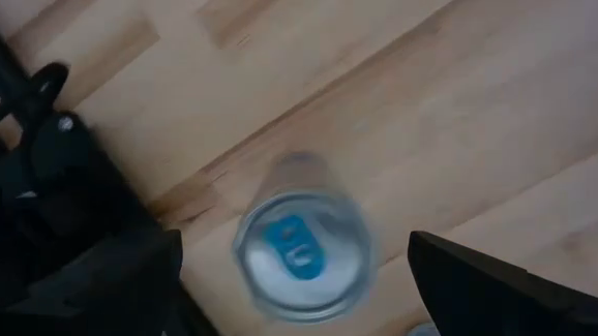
<question>What vertical correction in the tool frame aligns the tool tip with the blue-and-silver can located at (301, 253)?</question>
<answer>7mm down</answer>
<question>how far do the fingers have to go forward to get to the blue-and-silver can located at (301, 253)</question>
<answer>7mm</answer>
